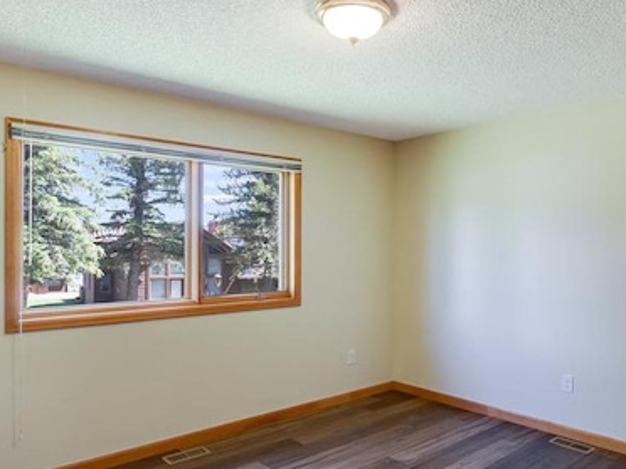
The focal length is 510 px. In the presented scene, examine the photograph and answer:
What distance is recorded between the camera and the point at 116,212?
10.8 feet

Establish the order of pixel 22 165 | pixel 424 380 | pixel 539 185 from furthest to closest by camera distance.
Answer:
pixel 424 380 > pixel 539 185 > pixel 22 165

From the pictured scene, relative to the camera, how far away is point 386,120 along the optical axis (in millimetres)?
3827

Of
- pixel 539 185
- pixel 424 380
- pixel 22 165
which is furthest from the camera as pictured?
pixel 424 380

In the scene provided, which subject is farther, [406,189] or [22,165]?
[406,189]

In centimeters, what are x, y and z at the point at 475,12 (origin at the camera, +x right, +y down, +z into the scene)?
(67, -91, 208)

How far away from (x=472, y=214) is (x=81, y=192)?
2743 millimetres

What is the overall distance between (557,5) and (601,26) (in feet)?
1.03

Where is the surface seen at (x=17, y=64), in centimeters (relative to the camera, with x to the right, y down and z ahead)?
(-152, -88, 290)

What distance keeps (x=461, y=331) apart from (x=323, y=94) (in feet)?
7.09

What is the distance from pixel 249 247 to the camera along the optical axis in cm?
388

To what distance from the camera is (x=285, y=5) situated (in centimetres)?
212

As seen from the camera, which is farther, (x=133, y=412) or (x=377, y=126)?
(x=377, y=126)

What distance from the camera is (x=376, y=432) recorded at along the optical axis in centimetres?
346

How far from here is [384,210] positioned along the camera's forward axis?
14.9 feet

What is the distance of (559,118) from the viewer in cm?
340

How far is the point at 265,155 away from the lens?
12.5ft

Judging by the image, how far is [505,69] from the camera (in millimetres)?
2711

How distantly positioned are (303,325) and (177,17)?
95.4 inches

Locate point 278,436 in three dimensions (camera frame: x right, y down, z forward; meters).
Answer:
(-0.23, 1.40, 3.45)

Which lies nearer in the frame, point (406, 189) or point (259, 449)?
point (259, 449)

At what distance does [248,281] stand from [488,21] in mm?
2456

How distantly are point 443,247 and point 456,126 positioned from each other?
0.99m
